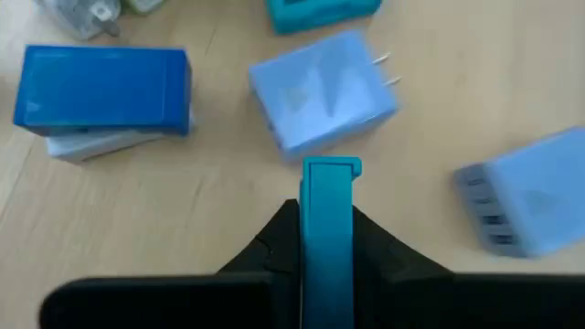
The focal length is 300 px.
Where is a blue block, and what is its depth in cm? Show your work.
Position in the image: (94, 88)
Endpoints: (102, 47), (102, 129)
Apparent span = 129 − 47 = 82 px
Physical span ≈ 3.4 cm
Distance from the camera = focal length × physical span / apparent span = 300 × 3.4 / 82 = 12.4 cm
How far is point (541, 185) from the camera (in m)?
0.130
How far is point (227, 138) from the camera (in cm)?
14.9
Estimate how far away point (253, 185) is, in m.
0.146
